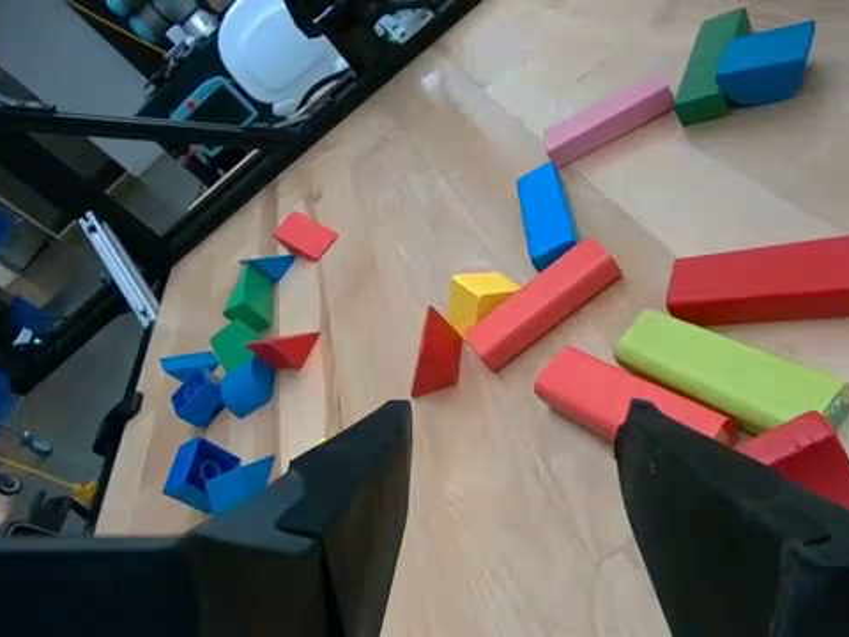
[request] to reach the red bar block at x=826, y=276 the gripper should move how much each direction in its frame
Answer in meters. Digits only. Positive means right and down and forward.
[reply] (0.111, -0.003, 0.091)
[request] Relative to my fingertips, how far to the side is the green block at x=756, y=386, in meters? Digits only. Use signs: + is right.
[reply] 0.083
